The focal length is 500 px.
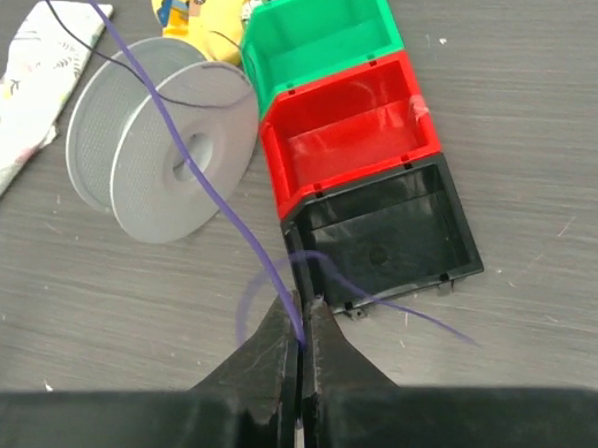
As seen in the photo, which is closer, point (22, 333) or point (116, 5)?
point (22, 333)

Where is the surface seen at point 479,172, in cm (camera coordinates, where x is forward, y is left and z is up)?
(53.5, -19.6, 5.6)

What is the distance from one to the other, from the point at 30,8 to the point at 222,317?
60.5cm

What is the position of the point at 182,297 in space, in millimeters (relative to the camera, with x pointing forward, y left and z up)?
(585, 136, -87)

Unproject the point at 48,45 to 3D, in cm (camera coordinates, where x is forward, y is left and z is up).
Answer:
(73.7, 36.1, 25.8)

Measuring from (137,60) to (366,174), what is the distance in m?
0.243

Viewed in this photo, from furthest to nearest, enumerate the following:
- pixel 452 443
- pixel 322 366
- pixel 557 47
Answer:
1. pixel 557 47
2. pixel 322 366
3. pixel 452 443

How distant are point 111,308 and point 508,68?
543 millimetres

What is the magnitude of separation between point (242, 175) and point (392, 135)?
0.185 meters

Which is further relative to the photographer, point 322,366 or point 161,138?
point 161,138

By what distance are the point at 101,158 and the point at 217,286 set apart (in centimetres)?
18.7

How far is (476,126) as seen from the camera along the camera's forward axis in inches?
21.70

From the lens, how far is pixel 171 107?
45.1 centimetres

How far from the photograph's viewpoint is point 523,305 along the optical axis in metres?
0.483

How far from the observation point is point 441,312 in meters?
0.503

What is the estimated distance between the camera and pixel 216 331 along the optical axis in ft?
1.842

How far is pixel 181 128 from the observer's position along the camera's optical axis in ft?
1.568

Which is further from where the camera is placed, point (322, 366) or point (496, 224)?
point (496, 224)

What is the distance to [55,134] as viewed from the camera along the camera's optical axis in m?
0.706

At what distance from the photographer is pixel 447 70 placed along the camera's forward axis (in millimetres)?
580

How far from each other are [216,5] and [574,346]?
0.600 metres

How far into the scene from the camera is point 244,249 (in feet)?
1.909

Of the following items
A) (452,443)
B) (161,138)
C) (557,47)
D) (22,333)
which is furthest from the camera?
(22,333)
